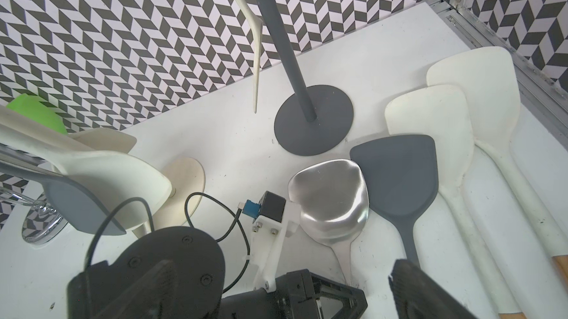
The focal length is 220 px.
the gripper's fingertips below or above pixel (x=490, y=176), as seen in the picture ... Below
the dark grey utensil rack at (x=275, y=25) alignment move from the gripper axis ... Right 0.9cm / up 8.7cm
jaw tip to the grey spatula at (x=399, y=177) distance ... 22.9cm
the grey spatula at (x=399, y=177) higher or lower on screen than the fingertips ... Higher
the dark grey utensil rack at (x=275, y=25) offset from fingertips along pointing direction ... 19.9cm
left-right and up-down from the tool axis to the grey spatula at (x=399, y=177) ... Right 15.8cm / down 6.4cm
